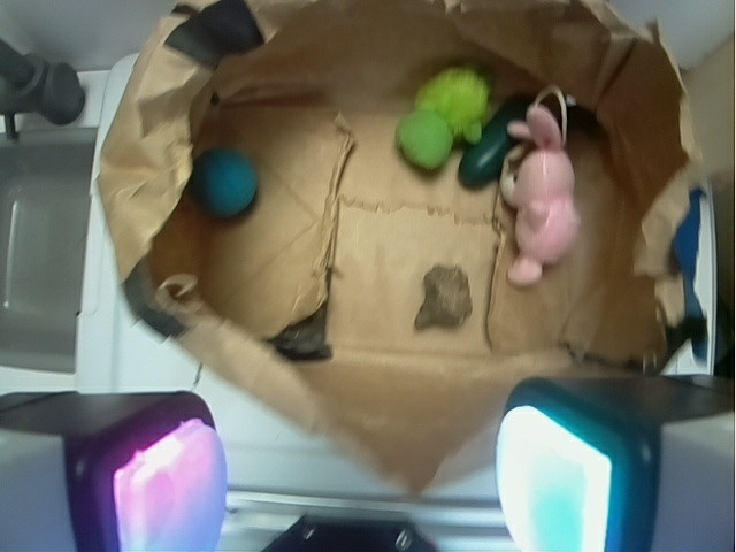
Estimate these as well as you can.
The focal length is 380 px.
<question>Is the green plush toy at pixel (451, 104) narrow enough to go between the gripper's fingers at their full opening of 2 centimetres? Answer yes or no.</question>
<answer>no</answer>
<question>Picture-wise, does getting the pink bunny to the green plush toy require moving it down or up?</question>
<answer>up</answer>
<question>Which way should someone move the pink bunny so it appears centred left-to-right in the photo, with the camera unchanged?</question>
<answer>left</answer>
